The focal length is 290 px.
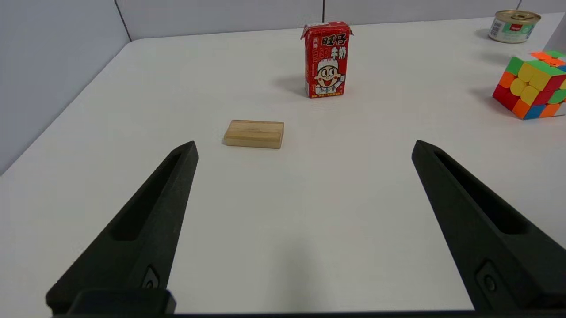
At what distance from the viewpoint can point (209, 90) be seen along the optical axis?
0.415 m

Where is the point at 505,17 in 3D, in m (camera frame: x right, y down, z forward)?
(0.381, -0.254, 0.493)

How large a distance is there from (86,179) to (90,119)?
12.4 centimetres

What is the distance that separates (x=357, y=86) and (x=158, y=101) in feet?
0.925

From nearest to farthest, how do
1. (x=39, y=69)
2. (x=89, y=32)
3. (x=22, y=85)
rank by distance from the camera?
(x=22, y=85) < (x=39, y=69) < (x=89, y=32)

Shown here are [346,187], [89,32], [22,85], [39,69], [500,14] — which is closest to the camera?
[346,187]

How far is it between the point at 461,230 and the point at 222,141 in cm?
27.4

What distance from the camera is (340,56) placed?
0.352 meters

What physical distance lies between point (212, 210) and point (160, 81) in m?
0.287

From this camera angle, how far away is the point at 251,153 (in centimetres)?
30.9

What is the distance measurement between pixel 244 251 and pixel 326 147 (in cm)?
14.5

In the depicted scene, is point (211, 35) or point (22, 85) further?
point (211, 35)

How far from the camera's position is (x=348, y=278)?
20.4 cm

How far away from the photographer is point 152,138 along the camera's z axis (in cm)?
33.5

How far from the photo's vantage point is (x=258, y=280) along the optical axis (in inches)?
8.11

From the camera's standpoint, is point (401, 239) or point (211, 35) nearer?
point (401, 239)

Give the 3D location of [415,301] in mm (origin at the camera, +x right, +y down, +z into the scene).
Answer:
(86, 94, 191)

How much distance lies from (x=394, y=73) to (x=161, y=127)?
33.9cm

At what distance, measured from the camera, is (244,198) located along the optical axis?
263 mm

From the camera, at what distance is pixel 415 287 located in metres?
0.198

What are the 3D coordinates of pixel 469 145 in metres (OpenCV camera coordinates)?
(0.194, -0.019, 0.302)

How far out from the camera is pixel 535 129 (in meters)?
0.317

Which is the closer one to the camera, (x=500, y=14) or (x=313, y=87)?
(x=313, y=87)
